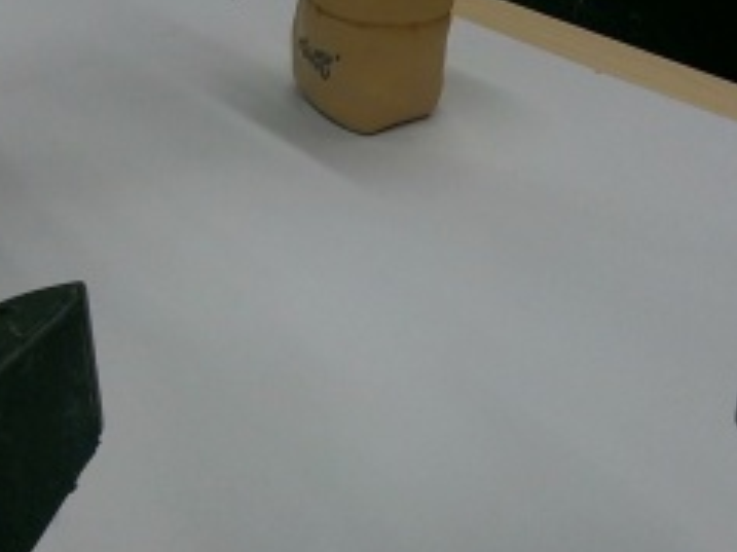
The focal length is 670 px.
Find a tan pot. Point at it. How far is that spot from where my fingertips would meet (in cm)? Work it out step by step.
Where the fingertips would meet: at (411, 315), depth ≈ 11.2 cm
Tan pot: at (371, 23), depth ≈ 29.8 cm
Forward = object depth - fingertip depth = 29.8 - 11.2 = 18.6 cm
Right of the fingertips ≈ -0.3 cm
Down from the fingertips ≈ -11.7 cm
Distance = √(forward² + right² + down²) = √(18.6² + (-0.3)² + (-11.7)²) = 22.0 cm
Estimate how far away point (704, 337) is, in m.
0.24
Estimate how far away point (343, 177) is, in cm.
30.8
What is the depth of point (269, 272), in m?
0.26
